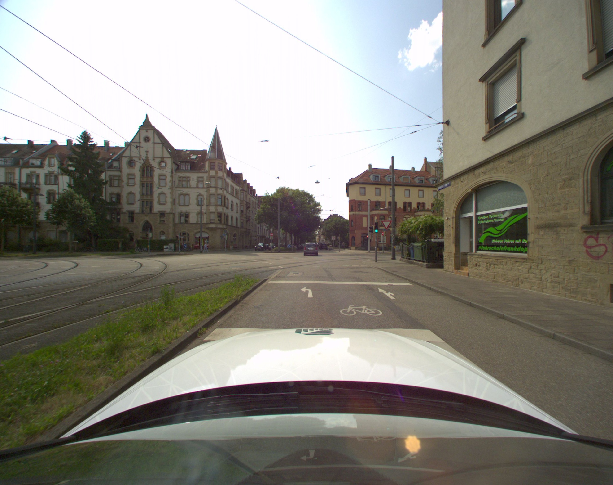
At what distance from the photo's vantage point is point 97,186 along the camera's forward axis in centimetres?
3917

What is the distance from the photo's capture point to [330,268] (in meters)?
13.9

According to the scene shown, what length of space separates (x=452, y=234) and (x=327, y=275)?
6.27m

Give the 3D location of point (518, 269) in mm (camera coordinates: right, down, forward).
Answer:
(6695, 902, 7373)

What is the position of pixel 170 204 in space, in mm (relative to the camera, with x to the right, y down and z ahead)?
(-27139, -7062, 44284)

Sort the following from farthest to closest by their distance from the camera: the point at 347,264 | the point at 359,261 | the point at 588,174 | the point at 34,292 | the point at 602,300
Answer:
the point at 359,261, the point at 347,264, the point at 34,292, the point at 588,174, the point at 602,300

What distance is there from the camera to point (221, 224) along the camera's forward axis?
46.1 meters

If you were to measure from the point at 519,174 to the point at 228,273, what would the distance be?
12.1m

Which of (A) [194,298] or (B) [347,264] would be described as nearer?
(A) [194,298]

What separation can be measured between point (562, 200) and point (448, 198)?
5.20m

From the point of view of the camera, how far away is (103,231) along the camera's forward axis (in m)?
42.1

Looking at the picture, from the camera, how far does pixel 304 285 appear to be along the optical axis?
807 cm

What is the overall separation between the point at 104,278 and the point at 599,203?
16.6 m

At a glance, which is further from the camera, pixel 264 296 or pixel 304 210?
pixel 304 210

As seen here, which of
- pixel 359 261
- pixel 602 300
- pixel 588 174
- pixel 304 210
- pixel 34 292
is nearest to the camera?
pixel 602 300

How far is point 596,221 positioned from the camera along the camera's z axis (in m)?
5.52

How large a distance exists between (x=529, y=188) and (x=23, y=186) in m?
71.7

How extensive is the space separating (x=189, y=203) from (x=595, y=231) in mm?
51142

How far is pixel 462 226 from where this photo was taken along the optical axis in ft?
35.3

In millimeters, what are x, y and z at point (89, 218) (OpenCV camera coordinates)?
(-29696, -2959, 30825)

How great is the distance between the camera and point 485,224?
1122 cm

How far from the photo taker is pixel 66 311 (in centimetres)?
509

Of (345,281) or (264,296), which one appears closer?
(264,296)
